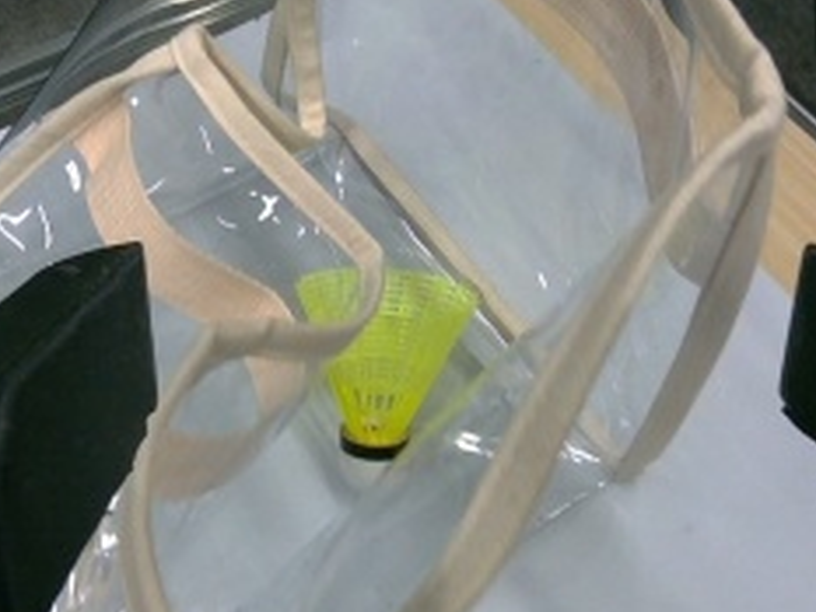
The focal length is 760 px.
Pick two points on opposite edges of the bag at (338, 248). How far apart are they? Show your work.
Real size ≈ 25.4 cm
Endpoints: (72, 45), (637, 477)
Size in pixels = sqrt((637 - 72)^2 + (477 - 45)^2) = 711 px
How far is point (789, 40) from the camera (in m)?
1.302
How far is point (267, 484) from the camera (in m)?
0.296
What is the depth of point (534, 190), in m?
0.366
